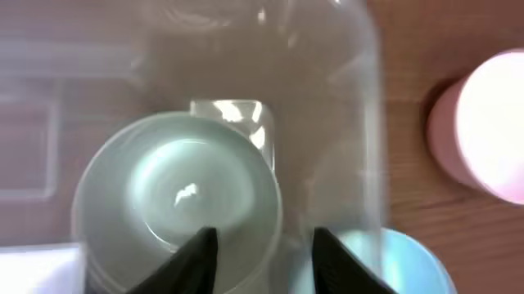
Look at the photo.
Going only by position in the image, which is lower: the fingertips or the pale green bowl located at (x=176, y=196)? the fingertips
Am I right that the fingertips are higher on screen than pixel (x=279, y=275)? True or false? true
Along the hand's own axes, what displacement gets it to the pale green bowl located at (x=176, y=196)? left by 6.4 centimeters, down by 4.8 centimeters, forward by 9.6 centimeters
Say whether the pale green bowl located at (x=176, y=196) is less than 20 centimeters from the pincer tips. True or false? true
